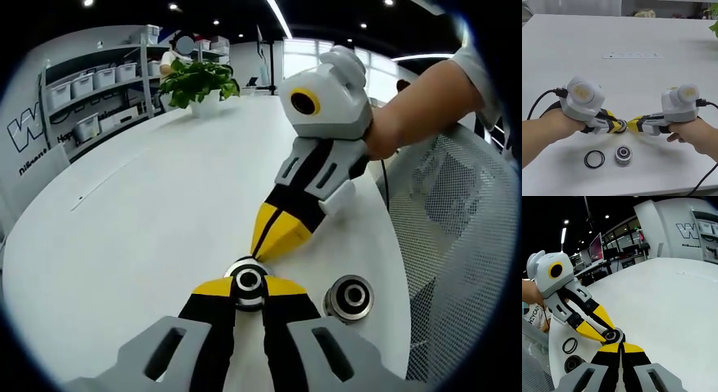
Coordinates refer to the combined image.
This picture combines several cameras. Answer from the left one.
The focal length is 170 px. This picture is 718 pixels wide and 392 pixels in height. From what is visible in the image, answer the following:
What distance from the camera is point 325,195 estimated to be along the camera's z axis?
0.119 metres

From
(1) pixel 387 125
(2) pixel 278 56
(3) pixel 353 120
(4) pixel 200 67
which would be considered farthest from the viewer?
(2) pixel 278 56

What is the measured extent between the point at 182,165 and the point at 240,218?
0.640ft

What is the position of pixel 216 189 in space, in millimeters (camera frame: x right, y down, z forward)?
(-62, -15, 249)

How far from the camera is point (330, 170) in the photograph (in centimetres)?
12.7

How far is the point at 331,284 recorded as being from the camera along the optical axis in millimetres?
135

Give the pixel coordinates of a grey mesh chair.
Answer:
(465, 212)

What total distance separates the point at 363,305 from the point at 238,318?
101 mm

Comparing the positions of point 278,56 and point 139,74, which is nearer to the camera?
point 139,74

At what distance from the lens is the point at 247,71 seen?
4.244 meters

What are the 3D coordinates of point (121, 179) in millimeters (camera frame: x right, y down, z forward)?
(-300, -46, 293)

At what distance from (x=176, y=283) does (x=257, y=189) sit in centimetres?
16.5

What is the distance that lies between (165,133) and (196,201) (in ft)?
1.539

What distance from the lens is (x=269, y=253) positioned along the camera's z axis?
14.0cm

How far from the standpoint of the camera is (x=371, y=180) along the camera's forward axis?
27.5 centimetres

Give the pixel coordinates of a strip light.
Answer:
[277,15]

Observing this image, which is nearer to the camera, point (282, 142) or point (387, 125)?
point (387, 125)

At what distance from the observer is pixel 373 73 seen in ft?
10.997

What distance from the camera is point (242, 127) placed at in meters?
0.512
